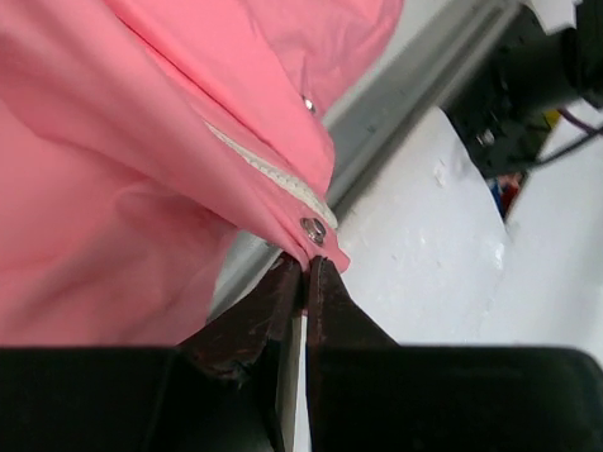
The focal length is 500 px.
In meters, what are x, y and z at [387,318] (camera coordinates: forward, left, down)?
(0.312, -0.054, 0.058)

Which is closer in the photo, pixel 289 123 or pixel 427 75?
pixel 289 123

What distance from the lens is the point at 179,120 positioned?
0.446 ft

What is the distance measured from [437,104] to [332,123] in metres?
0.104

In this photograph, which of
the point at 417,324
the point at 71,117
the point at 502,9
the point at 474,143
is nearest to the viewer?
the point at 71,117

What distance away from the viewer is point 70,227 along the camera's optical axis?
16.1 centimetres

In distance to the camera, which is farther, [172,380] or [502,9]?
[502,9]

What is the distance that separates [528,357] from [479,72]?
1.344 ft

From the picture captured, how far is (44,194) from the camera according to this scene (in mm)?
157

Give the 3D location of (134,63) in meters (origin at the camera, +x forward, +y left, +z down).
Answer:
(0.140, 0.047, -0.045)

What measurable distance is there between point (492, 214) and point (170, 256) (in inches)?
11.79

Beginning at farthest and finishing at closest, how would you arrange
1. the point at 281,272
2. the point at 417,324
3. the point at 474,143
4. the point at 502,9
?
the point at 502,9 > the point at 474,143 > the point at 417,324 > the point at 281,272

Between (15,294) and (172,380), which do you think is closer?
(172,380)

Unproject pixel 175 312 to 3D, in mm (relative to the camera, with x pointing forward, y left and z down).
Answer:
(183, 45, 31)

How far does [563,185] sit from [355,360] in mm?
523

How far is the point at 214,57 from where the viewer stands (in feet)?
0.580

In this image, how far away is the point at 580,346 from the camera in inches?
18.40

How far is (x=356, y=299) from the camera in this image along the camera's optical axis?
29.8 cm

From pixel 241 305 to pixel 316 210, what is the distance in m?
0.053

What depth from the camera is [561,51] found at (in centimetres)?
36.6

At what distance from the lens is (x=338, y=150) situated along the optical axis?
0.311 metres

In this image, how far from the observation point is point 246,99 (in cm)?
17.8

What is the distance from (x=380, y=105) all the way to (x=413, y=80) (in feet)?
0.161
